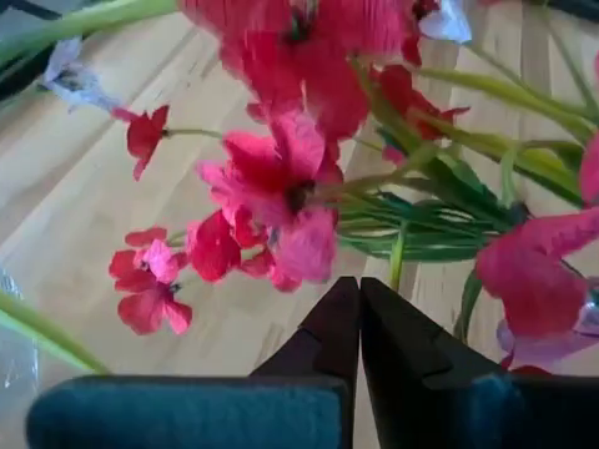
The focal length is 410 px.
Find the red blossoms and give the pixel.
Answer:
(285, 200)

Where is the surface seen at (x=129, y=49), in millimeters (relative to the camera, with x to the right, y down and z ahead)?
(-186, -193, 455)

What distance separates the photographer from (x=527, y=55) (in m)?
0.559

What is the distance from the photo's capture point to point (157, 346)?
29.0cm

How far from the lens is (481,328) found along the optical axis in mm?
325

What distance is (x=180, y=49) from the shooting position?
0.465 meters

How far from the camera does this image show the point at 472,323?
1.075 ft

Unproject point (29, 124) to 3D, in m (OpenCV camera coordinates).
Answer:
(-0.245, -0.091, 0.382)

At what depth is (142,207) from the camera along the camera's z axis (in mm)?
349

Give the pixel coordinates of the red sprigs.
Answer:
(297, 243)

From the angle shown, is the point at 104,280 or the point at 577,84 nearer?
the point at 104,280

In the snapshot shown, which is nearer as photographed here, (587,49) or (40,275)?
(40,275)

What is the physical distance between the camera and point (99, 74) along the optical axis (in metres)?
0.427

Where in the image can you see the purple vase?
(584, 318)

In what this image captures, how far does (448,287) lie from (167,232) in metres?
0.241

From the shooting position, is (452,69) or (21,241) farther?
(452,69)

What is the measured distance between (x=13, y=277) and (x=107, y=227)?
0.072 metres

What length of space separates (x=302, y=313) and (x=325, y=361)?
25.7 centimetres

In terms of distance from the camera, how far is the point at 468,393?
44 mm

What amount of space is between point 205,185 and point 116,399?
1.130 ft
